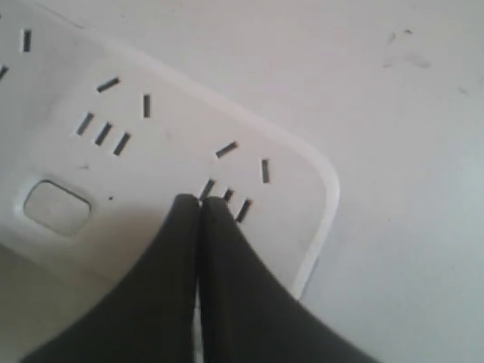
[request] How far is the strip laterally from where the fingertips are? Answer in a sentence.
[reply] The left-right offset of the strip with respect to the end effector is 32 millimetres to the left.
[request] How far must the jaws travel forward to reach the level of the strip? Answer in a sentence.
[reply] The forward offset of the strip from the gripper's fingertips along the gripper's pointing direction is 31 millimetres.
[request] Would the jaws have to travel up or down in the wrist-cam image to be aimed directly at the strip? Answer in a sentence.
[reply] To line up on the strip, the camera view shows the gripper should go up.
